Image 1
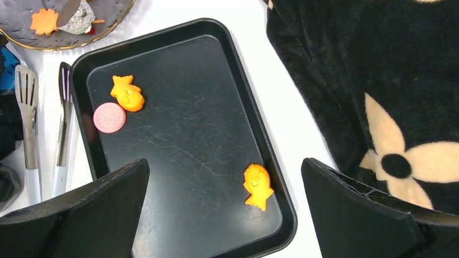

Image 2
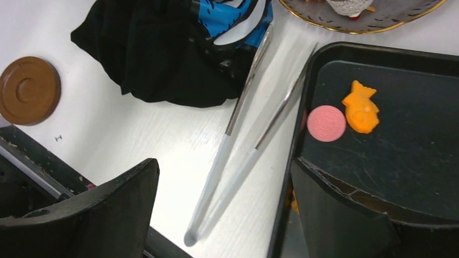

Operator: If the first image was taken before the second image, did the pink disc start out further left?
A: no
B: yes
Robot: B
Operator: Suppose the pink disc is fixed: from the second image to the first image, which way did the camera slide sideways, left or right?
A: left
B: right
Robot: B
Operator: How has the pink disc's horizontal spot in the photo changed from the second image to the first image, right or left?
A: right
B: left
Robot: B
